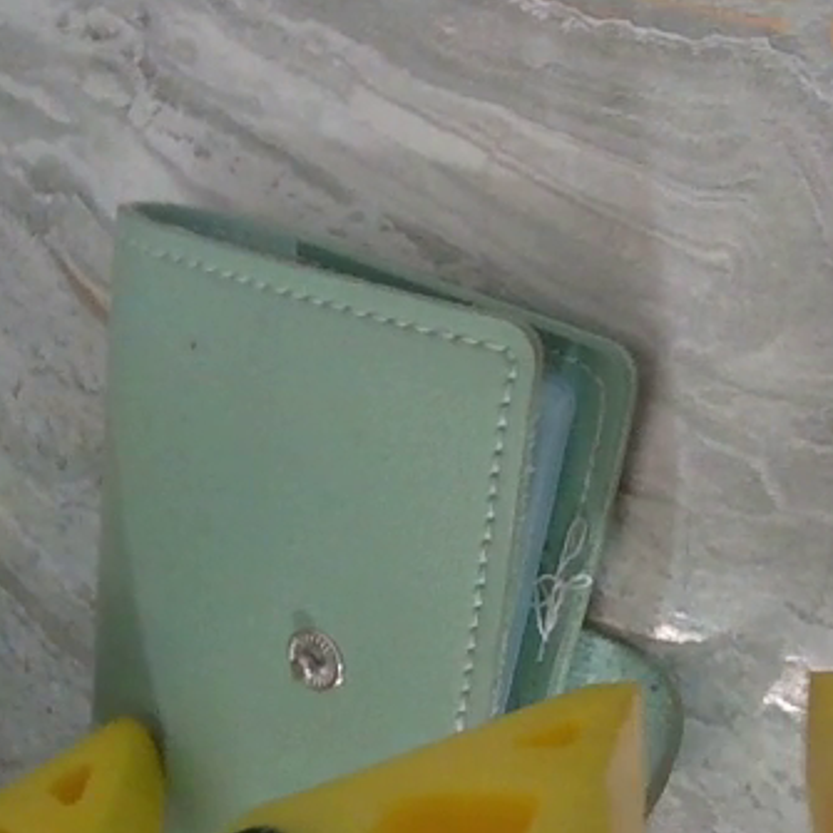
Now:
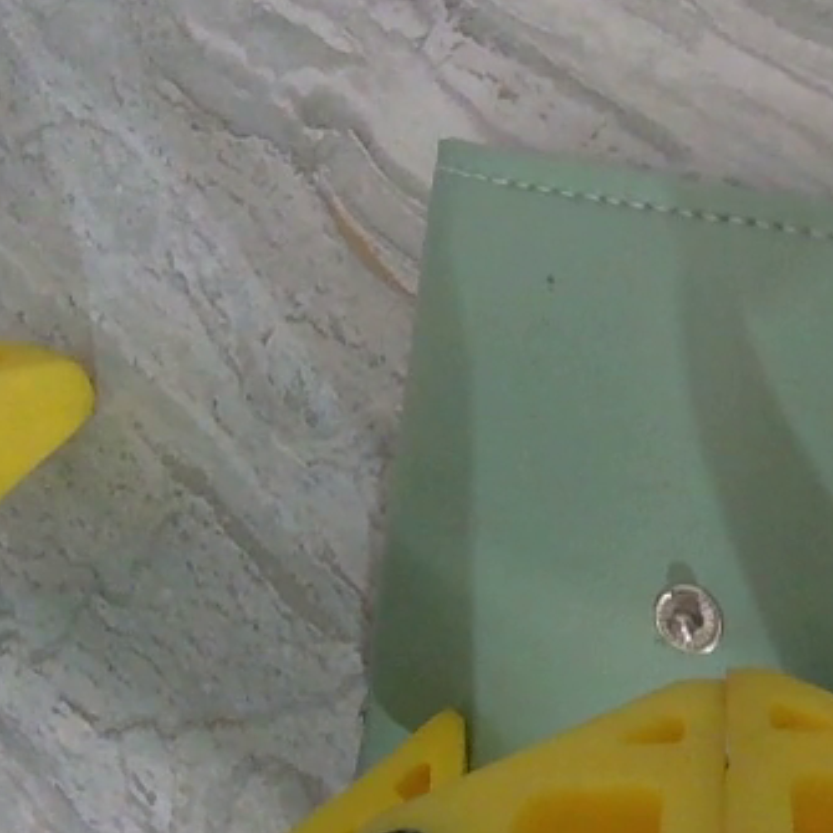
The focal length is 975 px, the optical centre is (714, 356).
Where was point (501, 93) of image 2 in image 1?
[196, 151]
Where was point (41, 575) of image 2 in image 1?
out of view
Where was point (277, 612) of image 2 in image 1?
[45, 652]
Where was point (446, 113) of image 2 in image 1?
[152, 172]
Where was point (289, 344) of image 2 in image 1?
[37, 395]
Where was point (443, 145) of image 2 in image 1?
[123, 201]
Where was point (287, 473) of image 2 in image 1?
[44, 517]
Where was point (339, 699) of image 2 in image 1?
hidden
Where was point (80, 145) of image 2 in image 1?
out of view
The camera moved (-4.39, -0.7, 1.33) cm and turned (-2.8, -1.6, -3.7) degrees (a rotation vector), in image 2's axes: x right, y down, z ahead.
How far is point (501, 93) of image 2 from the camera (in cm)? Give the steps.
Same point in image 1: (196, 151)
Lens distortion: small
With the camera's turn undone = (196, 151) rotated by (2.8, 1.6, 3.7) degrees = (240, 72)
Disparity in x = 240 − 501 = -261 px
Pixels from centre = 240 − 714 = -474 px
Depth = (focal length × move right − pixels from centre × move ahead) / disparity = (975 × (-4.39) − (-474) × 1.33) / (-261) = (-4280.25 − (-630.42)) / (-261) = -3649.83 / (-261) = 14.0 cm
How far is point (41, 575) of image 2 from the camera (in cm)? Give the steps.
Same point in image 1: out of view, so can't triangulate
Estimated depth ≈ 18.6 cm
